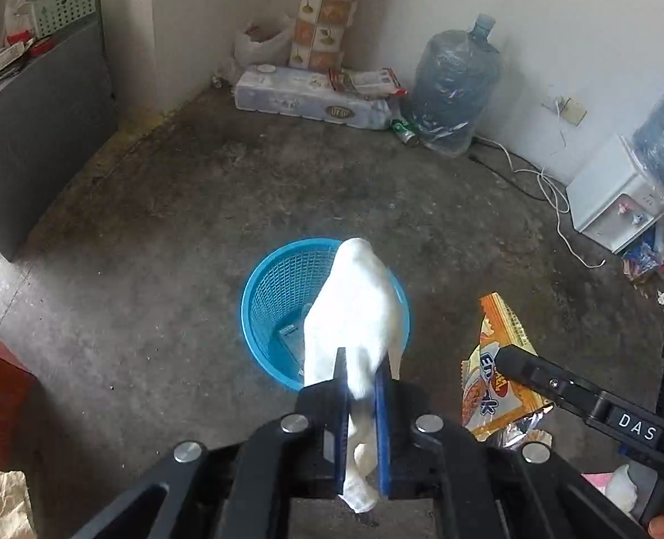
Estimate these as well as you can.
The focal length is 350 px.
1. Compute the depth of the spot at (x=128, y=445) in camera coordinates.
~0.520 metres
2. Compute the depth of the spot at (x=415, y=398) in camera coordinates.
~0.087 metres
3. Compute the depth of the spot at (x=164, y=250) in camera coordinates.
~0.737 metres
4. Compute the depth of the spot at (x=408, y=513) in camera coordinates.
~0.540 metres
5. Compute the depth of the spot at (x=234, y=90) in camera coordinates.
~0.966 metres
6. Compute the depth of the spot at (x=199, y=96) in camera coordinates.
~1.040 metres
